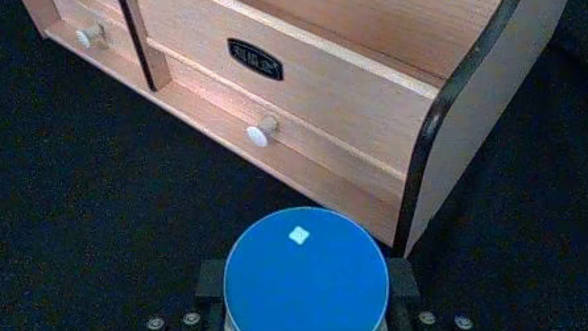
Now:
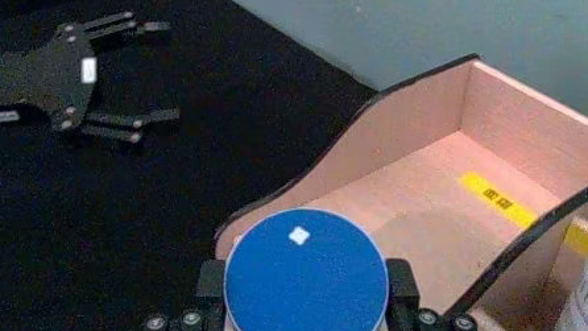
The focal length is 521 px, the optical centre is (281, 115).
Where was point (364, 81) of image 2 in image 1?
out of view
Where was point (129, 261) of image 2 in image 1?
out of view
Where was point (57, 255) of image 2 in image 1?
out of view
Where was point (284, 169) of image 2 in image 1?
out of view
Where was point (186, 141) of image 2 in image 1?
out of view
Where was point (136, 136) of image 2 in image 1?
out of view
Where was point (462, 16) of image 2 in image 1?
out of view
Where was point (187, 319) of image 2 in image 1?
on the gripper
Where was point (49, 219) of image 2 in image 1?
out of view
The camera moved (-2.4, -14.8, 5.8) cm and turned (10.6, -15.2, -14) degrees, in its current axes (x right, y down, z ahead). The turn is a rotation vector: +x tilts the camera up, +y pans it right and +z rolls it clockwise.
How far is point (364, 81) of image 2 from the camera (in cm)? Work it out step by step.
Same point in image 1: out of view, so can't triangulate
Depth by eye ≈ 56.6 cm
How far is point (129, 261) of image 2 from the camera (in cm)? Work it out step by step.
Same point in image 1: out of view, so can't triangulate
Depth by eye ≈ 37.6 cm
